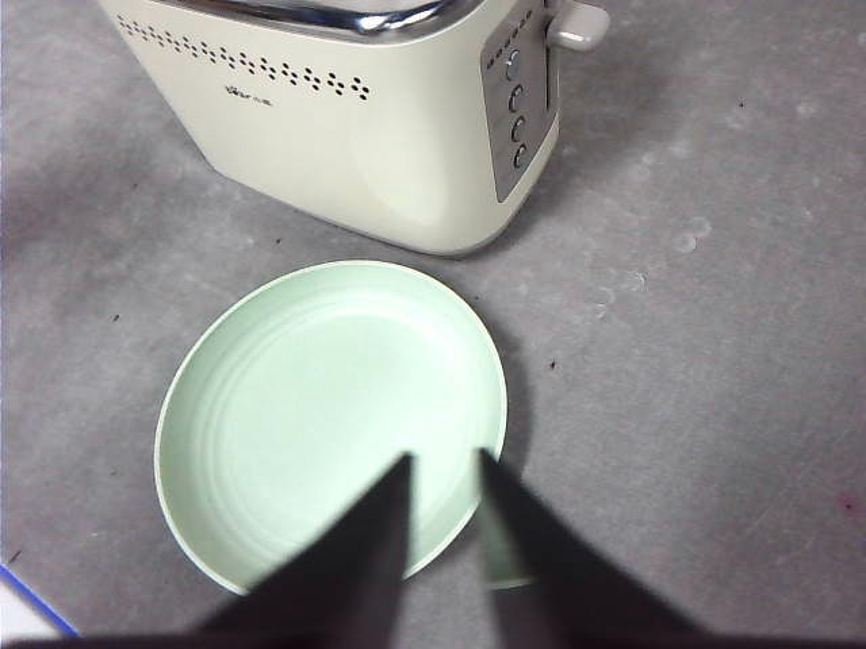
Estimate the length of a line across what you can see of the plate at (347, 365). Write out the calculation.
Physical size ≈ 19.9 cm
Edge pixels: (156, 441), (505, 404)
Size in the image = √((505 − 156)² + (441 − 404)²) = 351 px
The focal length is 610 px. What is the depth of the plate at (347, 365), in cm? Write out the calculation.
Depth = focal length × physical size ÷ size in the image = 610 × 19.9 ÷ 351 = 34.6 cm
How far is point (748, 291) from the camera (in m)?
0.36
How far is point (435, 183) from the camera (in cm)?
33.3
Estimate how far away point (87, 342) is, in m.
0.42
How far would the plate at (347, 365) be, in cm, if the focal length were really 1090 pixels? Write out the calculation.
Depth = focal length × physical size ÷ size in the image = 1090 × 19.9 ÷ 351 = 61.8 cm
